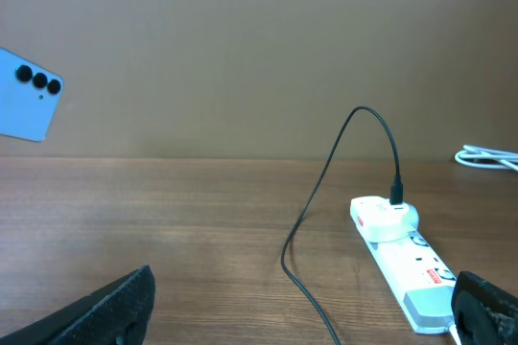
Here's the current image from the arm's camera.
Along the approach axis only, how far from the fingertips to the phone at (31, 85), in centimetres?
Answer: about 20.3 cm
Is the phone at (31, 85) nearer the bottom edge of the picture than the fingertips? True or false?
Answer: false
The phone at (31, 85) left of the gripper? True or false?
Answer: true
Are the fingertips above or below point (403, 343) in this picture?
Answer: above
